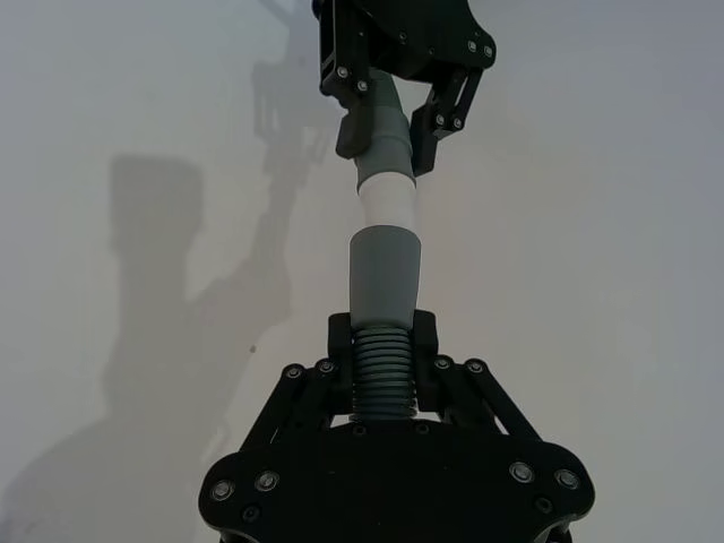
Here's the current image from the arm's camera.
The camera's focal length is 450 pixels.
Distance of the point at (455, 492) from the lens? Roughly is fine. 0.10 m
In terms of depth, which comes first from the camera: the point at (270, 143) or the point at (145, 41)? the point at (145, 41)
So how much further back is the point at (517, 66) than the point at (128, 268), then? Roughly is fine. 0.23 m
